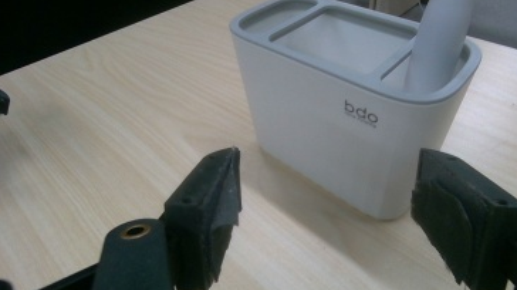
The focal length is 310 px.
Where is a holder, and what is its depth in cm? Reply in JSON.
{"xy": [333, 120], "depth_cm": 18.1}
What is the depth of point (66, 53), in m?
0.422
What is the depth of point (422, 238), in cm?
21.4
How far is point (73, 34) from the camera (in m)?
0.687
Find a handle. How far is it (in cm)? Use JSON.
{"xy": [439, 34], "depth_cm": 14.9}
